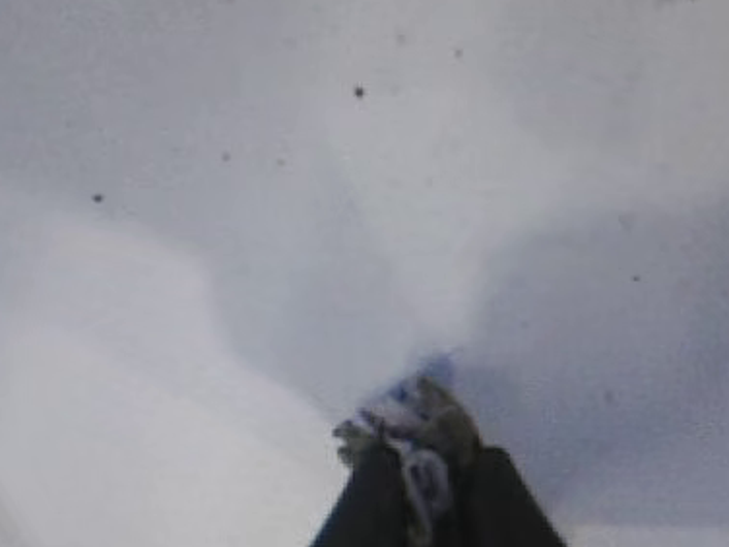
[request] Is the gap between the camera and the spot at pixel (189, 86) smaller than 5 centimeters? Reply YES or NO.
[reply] NO
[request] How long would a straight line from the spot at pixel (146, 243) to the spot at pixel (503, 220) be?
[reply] 4.6 centimeters
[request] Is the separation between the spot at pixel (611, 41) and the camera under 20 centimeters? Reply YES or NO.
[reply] YES
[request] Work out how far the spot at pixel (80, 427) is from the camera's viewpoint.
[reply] 13.9 centimeters
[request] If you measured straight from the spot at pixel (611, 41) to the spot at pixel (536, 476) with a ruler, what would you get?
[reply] 5.9 centimeters
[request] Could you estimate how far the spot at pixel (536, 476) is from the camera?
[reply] 12.8 centimeters
